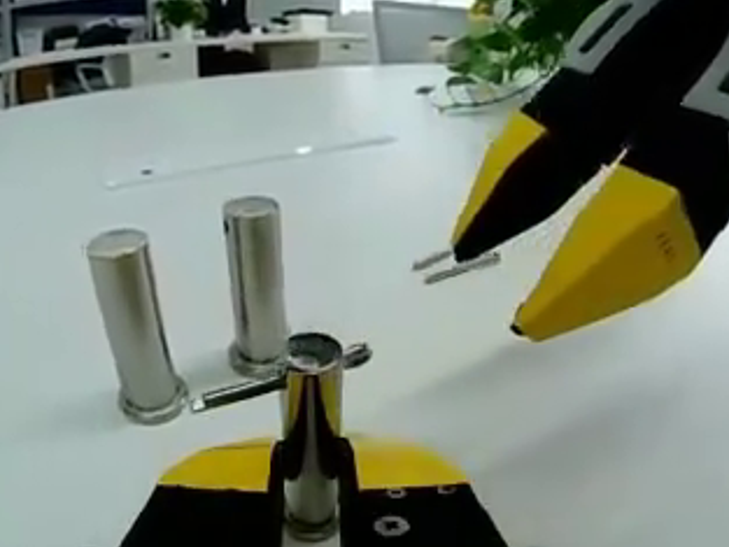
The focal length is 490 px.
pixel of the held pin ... (315, 399)
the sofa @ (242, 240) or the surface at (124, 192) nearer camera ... Not in view
